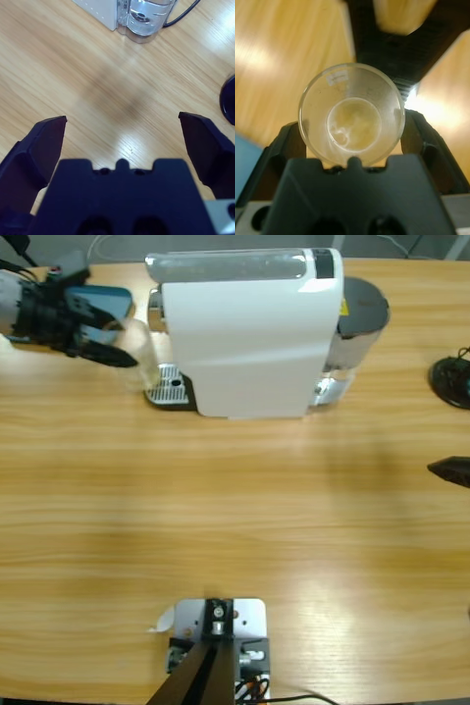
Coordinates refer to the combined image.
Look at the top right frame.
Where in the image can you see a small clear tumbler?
[352,93]

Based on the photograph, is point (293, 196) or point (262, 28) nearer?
point (293, 196)

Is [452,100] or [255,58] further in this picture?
[255,58]

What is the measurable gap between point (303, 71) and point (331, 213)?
21.9cm

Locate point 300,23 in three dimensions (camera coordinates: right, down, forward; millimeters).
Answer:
(-83, -150, 241)

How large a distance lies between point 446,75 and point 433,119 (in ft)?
0.216

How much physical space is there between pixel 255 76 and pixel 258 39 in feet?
0.206

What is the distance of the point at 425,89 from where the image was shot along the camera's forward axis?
20.5cm

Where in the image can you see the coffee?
(354,122)

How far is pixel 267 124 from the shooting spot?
214 mm

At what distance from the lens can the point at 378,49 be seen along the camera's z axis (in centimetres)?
14.5

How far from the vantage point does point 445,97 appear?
200 millimetres

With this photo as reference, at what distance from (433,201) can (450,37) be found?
11.5 centimetres

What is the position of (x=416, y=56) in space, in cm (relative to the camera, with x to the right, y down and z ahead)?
(6.0, -5.7, 14.0)

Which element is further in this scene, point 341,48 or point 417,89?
point 341,48

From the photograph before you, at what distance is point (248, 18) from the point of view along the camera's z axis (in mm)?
251

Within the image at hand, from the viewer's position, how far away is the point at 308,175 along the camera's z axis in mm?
52

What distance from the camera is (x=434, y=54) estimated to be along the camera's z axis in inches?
5.15

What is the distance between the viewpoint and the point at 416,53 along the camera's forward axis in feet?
0.446
